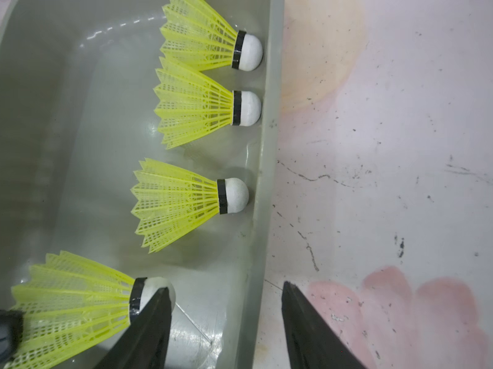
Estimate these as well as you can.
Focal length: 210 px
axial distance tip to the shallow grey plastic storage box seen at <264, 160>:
4cm
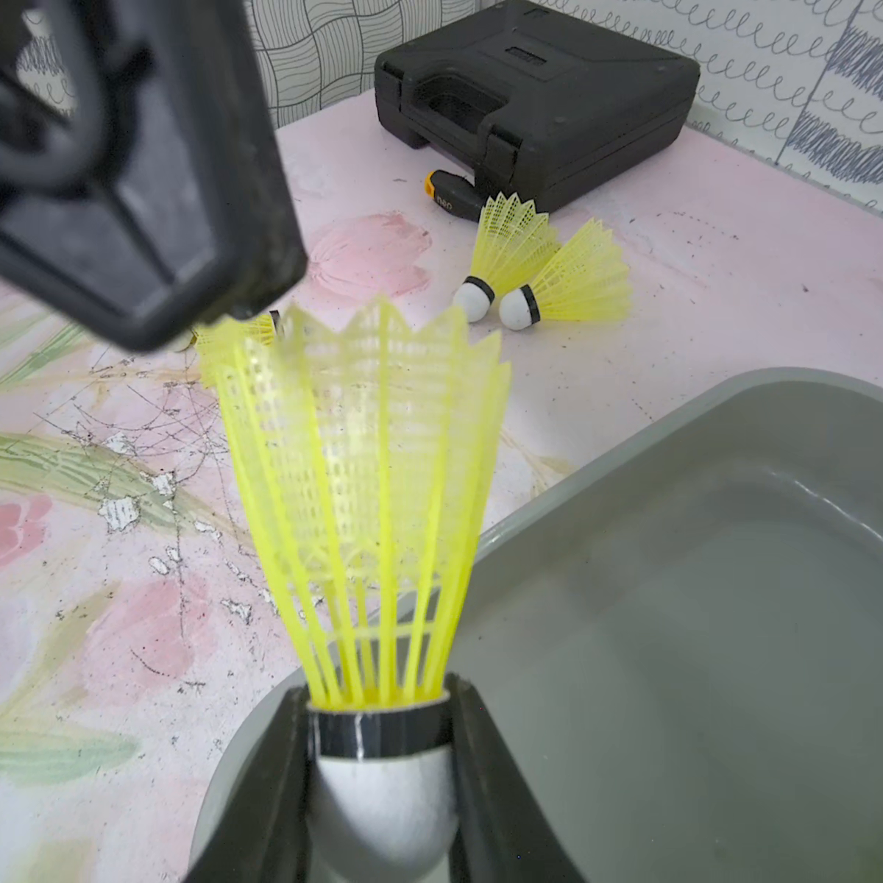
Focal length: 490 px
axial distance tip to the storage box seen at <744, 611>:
11cm
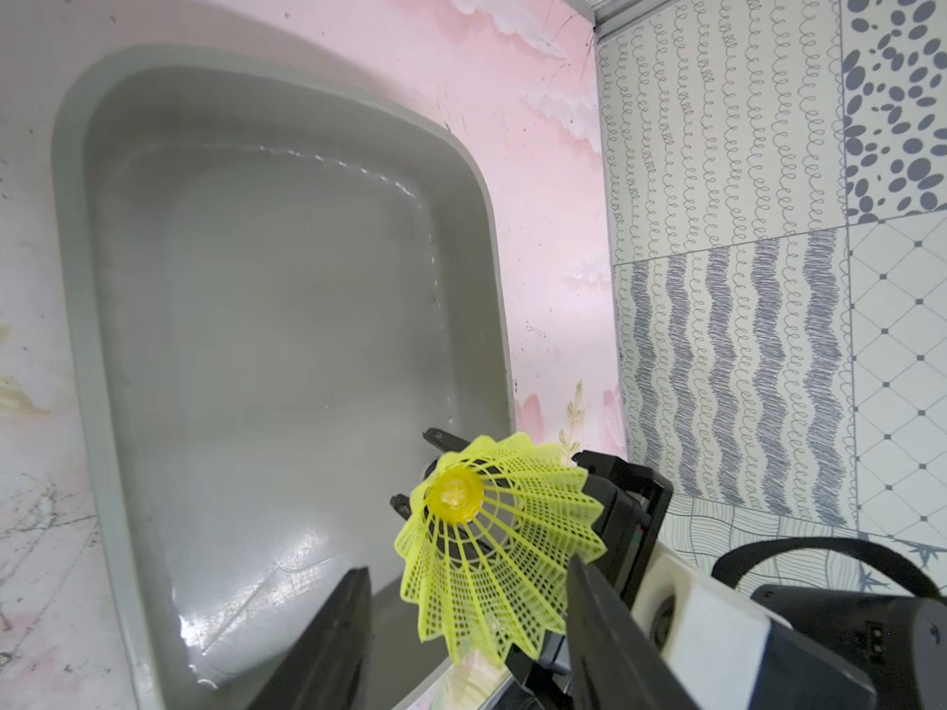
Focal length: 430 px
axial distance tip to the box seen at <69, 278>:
9cm
